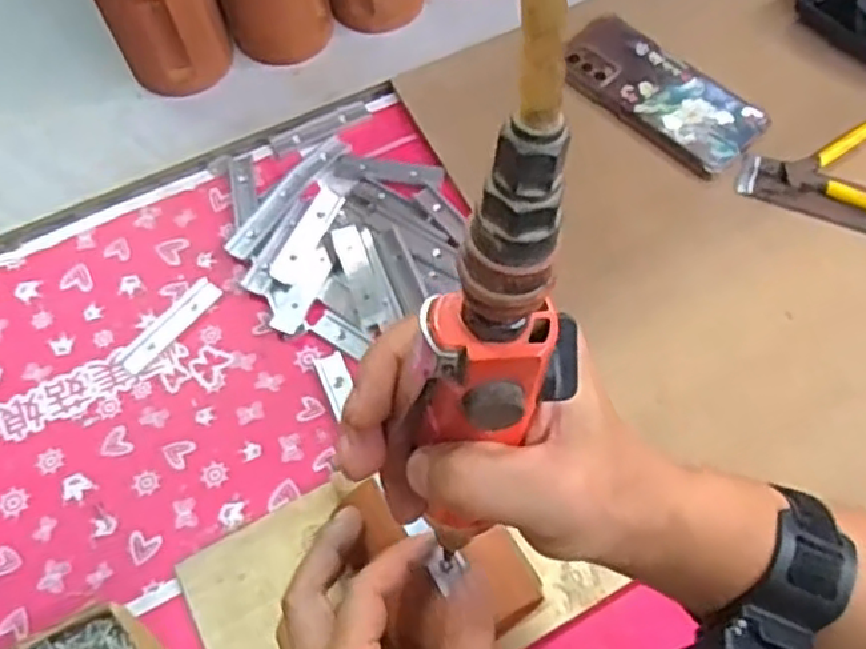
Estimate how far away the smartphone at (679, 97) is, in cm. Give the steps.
Edges: (570, 39), (744, 154)
True span across the view ≈ 16.3 cm
Apparent span = sqrt((744 - 570)^2 + (154 - 39)^2) = 209 px
Focal length ≈ 850 px
Depth = focal length * true span / apparent span = 850 * 16.3 / 209 = 66.3 cm
